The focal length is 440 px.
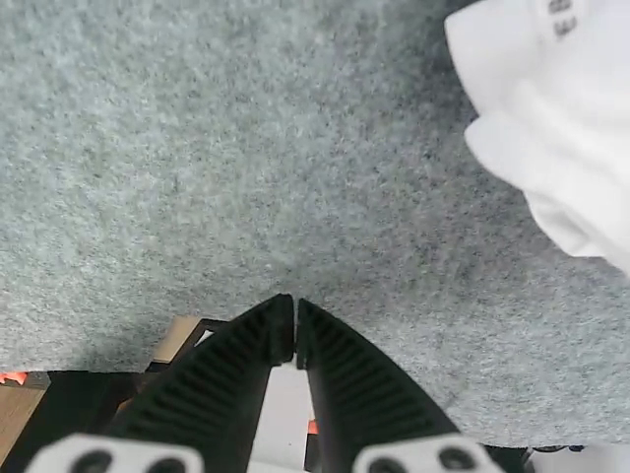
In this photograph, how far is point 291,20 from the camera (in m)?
0.136

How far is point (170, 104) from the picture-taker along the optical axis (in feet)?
0.517

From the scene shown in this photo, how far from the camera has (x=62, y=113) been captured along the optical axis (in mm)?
164

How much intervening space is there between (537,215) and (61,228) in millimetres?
195

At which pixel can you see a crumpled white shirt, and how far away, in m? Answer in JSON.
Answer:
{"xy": [557, 128], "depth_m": 0.096}

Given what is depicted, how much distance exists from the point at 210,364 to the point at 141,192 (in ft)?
0.356

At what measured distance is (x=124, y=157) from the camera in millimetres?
174

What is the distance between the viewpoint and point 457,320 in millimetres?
218

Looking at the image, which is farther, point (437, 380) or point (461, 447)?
point (437, 380)

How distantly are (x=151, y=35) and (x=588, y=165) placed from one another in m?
0.132

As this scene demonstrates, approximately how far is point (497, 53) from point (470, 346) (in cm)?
16.6

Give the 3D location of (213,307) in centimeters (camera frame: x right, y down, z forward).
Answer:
(-5.8, 3.6, 22.8)

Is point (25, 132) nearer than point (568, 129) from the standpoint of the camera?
No

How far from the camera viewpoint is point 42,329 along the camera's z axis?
25.1 cm

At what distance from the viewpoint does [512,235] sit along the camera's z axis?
182 millimetres

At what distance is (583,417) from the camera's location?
261 mm

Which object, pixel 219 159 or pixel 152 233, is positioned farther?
pixel 152 233

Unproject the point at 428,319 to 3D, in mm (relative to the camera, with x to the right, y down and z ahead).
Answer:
(51, 41, 220)
